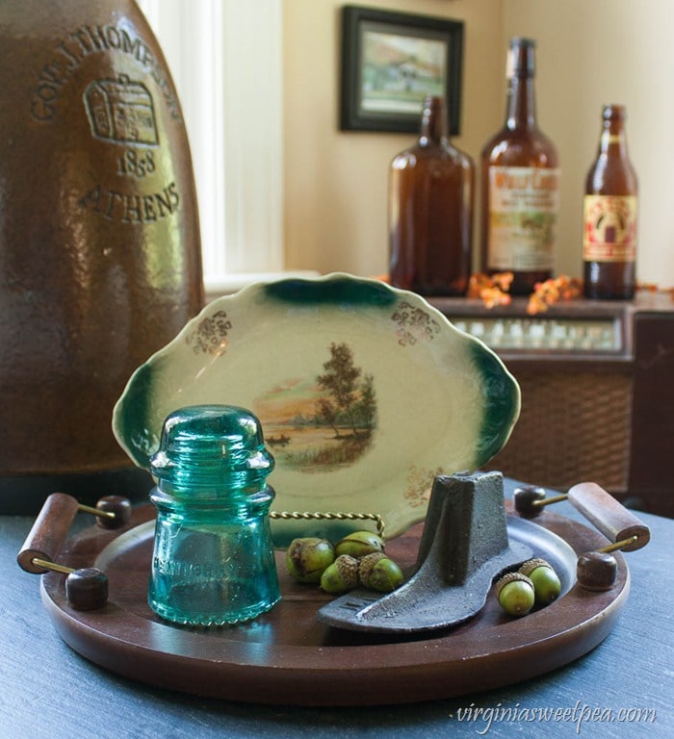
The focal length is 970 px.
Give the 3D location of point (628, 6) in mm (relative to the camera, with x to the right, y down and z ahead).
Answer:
(517, -645, 1714)

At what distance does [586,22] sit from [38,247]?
1.39 m

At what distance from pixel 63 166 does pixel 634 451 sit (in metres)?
0.99

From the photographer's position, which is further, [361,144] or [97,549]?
[361,144]

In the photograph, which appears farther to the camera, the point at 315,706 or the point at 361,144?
the point at 361,144

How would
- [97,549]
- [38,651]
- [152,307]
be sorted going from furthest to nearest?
[152,307]
[97,549]
[38,651]

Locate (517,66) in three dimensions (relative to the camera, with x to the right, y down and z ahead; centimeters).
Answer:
(29, -49, 157)

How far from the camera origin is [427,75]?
1.84m

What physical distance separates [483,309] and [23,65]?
2.99ft

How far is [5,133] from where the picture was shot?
71 centimetres

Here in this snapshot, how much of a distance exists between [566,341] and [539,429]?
14 cm

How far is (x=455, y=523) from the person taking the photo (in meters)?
0.52

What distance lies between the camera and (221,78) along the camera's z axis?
5.21 ft

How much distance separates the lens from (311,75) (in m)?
1.72

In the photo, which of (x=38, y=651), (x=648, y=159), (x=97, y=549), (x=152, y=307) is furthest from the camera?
(x=648, y=159)

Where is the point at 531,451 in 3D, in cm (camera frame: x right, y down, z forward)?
(29, 12, 146)

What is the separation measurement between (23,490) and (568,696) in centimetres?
47

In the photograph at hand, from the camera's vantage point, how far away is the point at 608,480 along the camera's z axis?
143 cm

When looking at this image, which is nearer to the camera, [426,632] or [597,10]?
[426,632]

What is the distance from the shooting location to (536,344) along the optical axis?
145 centimetres

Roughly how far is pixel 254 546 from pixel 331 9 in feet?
4.65

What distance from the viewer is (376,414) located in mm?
630

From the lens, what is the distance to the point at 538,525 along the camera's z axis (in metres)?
0.62
